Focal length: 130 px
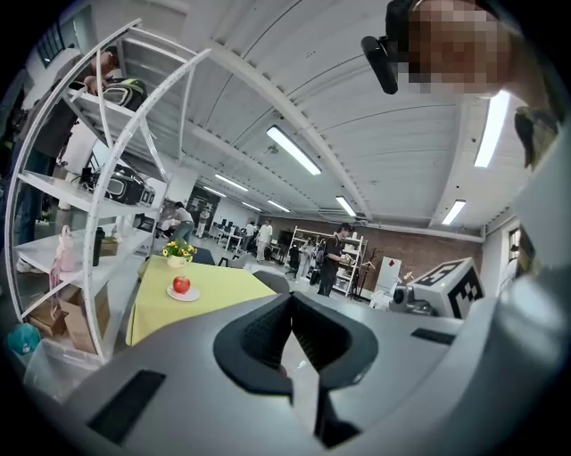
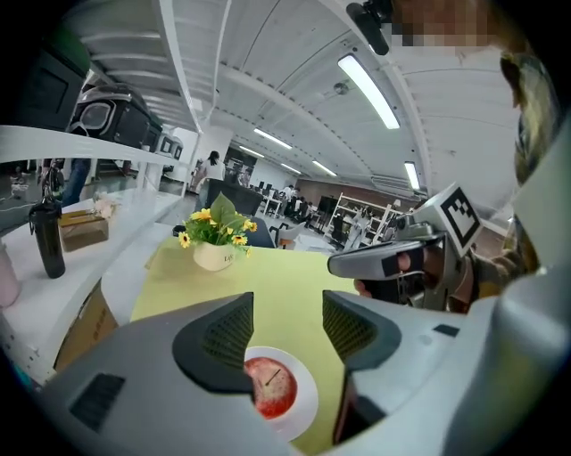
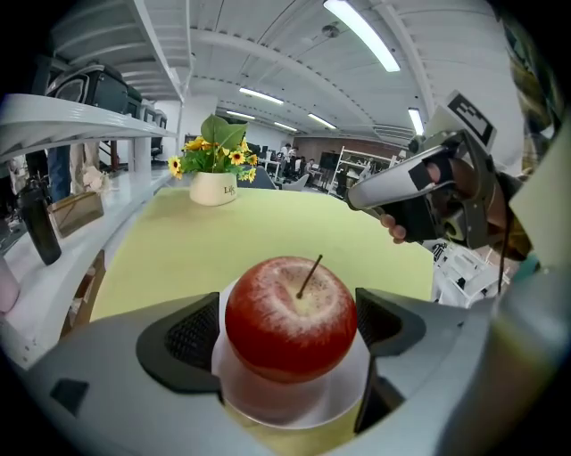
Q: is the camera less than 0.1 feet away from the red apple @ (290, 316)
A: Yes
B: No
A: B
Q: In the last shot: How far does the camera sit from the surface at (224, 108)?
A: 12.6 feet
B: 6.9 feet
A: A
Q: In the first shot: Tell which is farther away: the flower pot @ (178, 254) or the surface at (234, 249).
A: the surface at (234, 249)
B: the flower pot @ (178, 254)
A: A
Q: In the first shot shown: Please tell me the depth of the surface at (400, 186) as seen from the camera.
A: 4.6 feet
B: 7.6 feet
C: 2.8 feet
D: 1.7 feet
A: B
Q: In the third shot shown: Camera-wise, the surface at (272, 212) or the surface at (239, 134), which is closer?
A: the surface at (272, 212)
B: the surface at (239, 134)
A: B
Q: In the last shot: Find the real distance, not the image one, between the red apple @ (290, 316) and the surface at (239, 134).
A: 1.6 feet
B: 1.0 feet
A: B
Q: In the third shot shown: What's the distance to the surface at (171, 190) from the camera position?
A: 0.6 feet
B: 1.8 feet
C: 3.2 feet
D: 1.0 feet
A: D
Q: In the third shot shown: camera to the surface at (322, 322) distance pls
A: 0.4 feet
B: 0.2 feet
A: B
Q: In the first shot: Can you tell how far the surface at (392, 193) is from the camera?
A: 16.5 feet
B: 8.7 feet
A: B
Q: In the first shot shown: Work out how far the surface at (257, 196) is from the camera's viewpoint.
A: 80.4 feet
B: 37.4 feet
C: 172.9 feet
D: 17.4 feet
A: D
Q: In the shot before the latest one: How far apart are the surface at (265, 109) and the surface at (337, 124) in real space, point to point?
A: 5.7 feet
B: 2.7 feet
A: A
